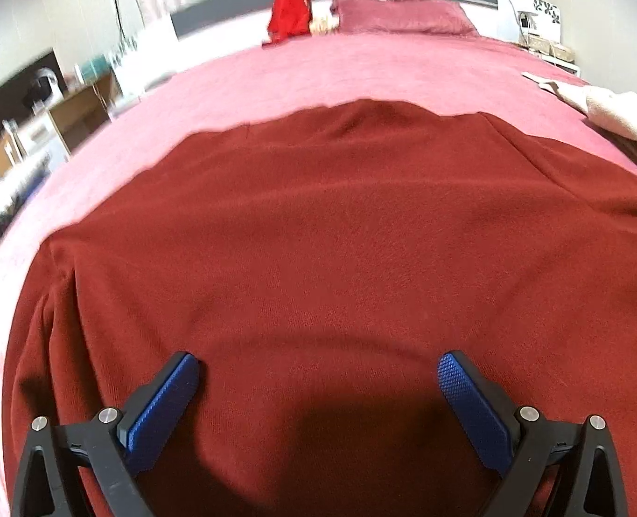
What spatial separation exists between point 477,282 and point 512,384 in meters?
0.05

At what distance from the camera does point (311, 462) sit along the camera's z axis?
3.20 inches

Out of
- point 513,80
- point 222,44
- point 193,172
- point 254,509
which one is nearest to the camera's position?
point 254,509

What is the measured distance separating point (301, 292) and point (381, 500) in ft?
0.29

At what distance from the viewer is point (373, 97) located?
0.894 feet

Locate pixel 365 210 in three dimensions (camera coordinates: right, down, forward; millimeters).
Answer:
(23, -24, 141)

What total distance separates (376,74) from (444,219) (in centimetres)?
32.5

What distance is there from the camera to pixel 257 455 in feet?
0.27

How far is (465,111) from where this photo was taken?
230 mm

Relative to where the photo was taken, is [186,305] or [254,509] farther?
[186,305]

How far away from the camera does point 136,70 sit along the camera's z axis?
1275mm

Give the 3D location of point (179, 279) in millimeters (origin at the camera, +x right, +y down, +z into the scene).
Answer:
(-70, 10, 134)

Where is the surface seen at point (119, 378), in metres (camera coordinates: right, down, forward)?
(-0.090, 0.053, 0.099)

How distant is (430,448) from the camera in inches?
3.14

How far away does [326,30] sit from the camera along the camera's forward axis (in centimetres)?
105.9

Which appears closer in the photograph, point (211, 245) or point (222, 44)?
point (211, 245)

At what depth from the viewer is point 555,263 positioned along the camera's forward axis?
0.12m

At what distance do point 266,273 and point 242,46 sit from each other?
66.37 inches

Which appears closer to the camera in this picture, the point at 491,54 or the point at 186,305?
the point at 186,305

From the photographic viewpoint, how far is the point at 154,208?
16.8 cm

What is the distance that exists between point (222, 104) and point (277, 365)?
0.38m

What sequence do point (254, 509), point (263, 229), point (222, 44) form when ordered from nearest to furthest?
1. point (254, 509)
2. point (263, 229)
3. point (222, 44)

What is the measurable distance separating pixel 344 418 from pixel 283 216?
99 mm
